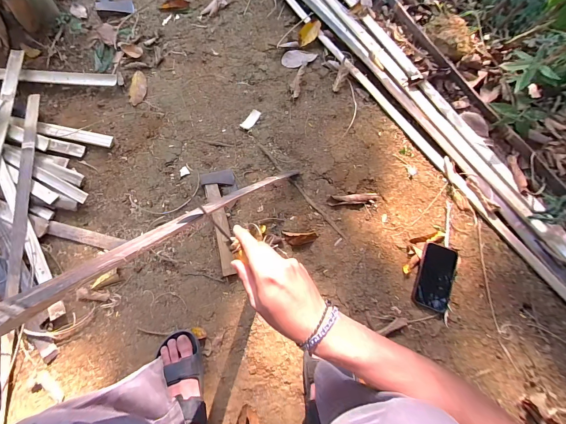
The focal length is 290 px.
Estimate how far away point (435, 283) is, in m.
0.681
